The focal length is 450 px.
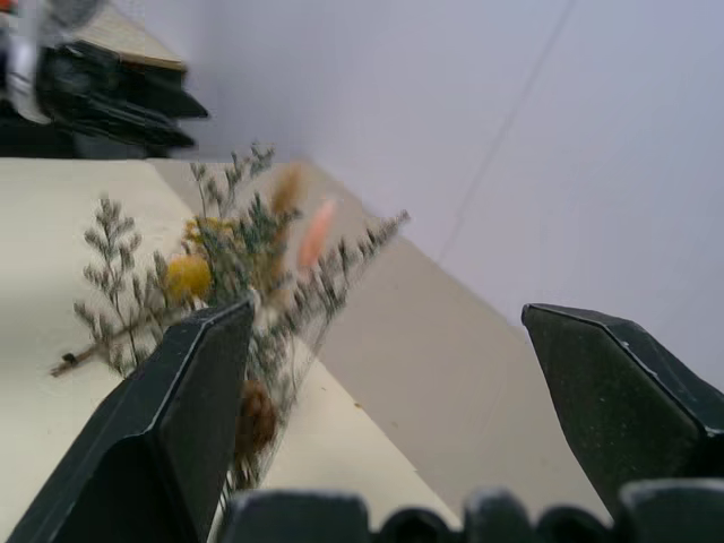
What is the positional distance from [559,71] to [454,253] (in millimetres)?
325

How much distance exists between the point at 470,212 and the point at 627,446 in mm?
729

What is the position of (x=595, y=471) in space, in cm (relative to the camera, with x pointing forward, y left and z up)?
(7.9, -4.2, -3.6)

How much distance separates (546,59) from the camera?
25.83 inches

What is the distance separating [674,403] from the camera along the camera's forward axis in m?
0.061

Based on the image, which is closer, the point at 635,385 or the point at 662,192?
the point at 635,385

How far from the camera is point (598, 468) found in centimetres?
7.8

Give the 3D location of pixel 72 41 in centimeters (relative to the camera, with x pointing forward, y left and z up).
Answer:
(32.4, 20.7, 16.7)

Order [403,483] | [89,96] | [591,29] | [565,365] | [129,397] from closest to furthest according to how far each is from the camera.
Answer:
[129,397] → [565,365] → [89,96] → [403,483] → [591,29]

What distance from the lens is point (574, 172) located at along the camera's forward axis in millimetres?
655

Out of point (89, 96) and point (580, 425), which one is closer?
point (580, 425)

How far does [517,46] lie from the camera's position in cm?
68.1

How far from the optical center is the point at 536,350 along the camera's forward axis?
103 mm

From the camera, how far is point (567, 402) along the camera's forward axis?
0.088 m

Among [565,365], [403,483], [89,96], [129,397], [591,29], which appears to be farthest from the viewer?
[591,29]

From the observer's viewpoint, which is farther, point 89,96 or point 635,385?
point 89,96

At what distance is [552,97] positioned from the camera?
2.165 feet

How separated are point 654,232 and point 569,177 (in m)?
0.137

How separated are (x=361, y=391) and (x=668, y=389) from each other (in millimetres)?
477

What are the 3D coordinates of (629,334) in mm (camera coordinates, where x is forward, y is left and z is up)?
(74, -45, -11)

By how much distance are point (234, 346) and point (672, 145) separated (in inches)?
26.20

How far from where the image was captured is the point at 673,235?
1.909 ft

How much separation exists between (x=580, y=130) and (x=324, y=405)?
0.521 metres
